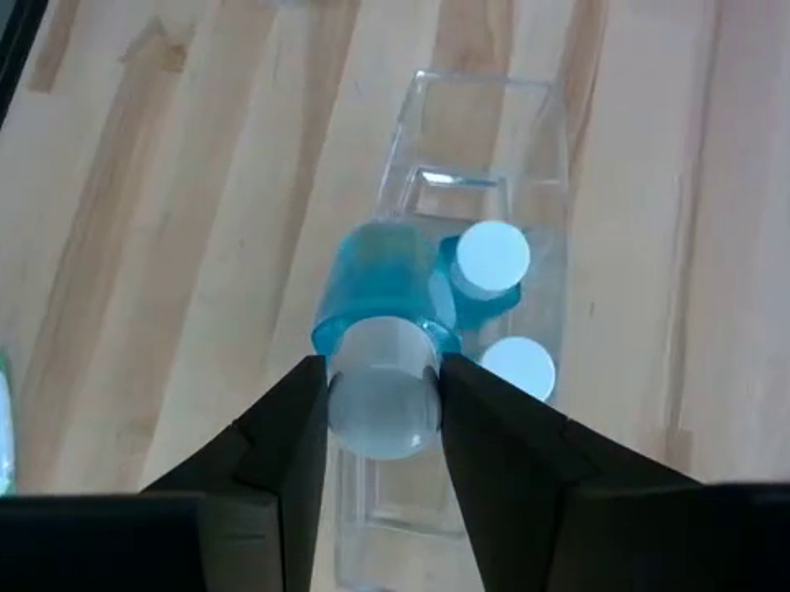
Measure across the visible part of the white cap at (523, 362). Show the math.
True span ≈ 2.1 cm
Opposite edges: (492, 344), (553, 380)
Span in pixels = √((553 - 492)² + (380 - 344)²) = 71 px
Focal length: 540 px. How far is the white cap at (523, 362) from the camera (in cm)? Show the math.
Depth = focal length · true span / span in pixels = 540 · 2.1 / 71 = 16.0 cm
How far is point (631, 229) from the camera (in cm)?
25.8
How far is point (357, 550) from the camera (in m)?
0.24
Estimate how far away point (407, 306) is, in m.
0.12
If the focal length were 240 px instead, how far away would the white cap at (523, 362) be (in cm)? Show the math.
Depth = focal length · true span / span in pixels = 240 · 2.1 / 71 = 7.1 cm
